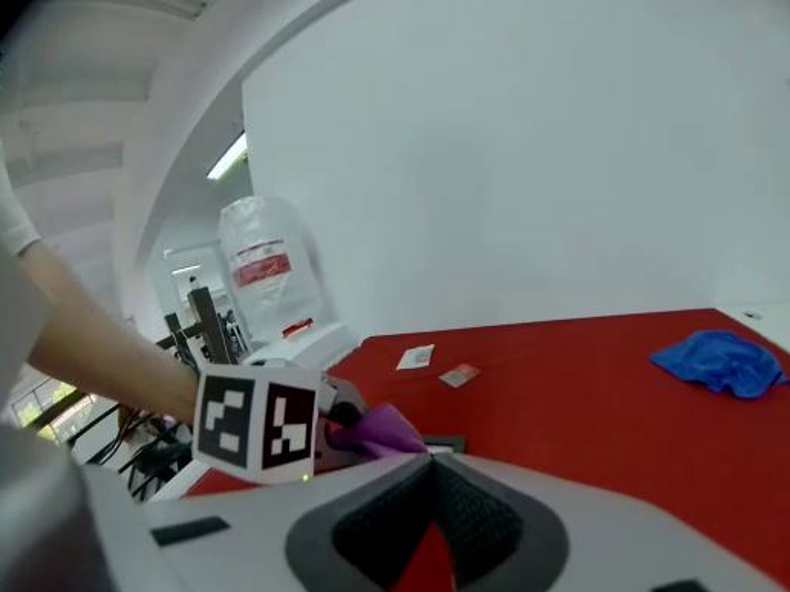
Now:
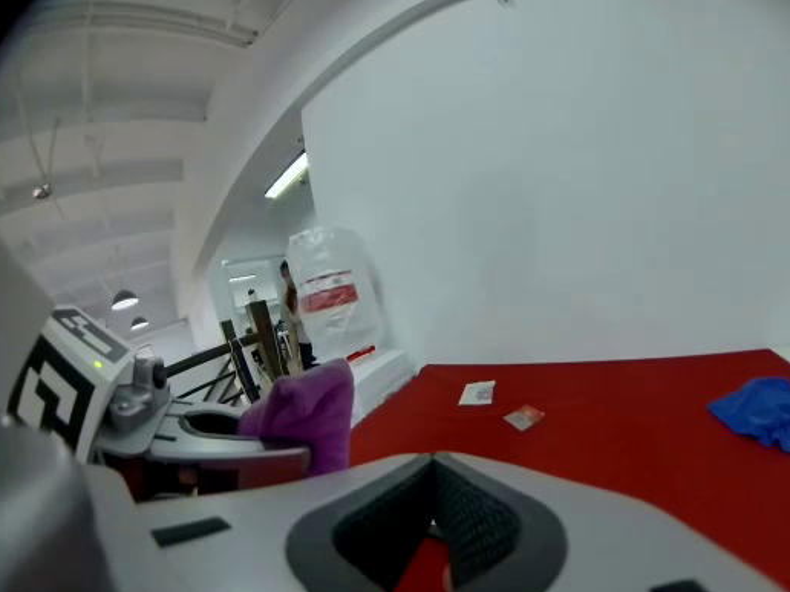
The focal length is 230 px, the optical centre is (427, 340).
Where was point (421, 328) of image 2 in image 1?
[361, 298]
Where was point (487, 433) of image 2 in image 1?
[424, 393]
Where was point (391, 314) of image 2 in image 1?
[330, 286]
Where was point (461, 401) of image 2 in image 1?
[399, 366]
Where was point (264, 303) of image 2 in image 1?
[206, 290]
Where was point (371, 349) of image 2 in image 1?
[308, 322]
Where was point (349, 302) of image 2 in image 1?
[282, 272]
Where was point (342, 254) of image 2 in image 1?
[274, 223]
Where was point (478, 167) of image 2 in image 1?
[413, 131]
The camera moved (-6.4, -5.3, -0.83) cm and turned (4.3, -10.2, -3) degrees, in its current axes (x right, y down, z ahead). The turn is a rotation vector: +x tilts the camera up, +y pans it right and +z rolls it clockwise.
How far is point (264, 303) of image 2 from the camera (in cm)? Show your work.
Match in image 1: (206, 290)
Lens distortion: too large to triangulate
Depth by eye ≈ 177.6 cm
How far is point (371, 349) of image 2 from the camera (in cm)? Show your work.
Match in image 1: (308, 322)
Lens distortion: too large to triangulate
Depth by eye ≈ 80.1 cm
